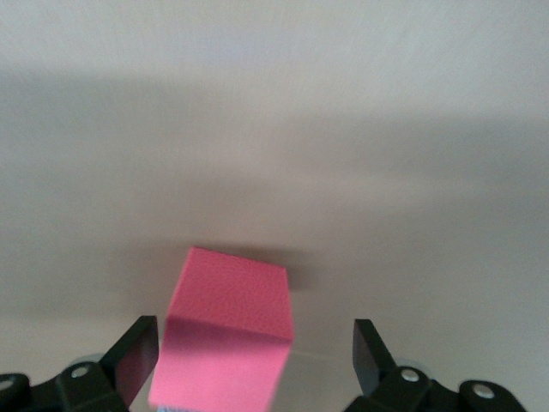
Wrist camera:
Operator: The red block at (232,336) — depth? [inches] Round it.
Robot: Depth: 6 in.
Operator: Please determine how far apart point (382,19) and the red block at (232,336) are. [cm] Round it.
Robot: Straight line: 16 cm.
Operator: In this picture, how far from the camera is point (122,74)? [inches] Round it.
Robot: The depth is 6 in.
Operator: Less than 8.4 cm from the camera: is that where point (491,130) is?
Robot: no
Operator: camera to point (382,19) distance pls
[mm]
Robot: That's 157 mm.
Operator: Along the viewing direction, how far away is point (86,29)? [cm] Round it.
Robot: 15 cm, roughly.
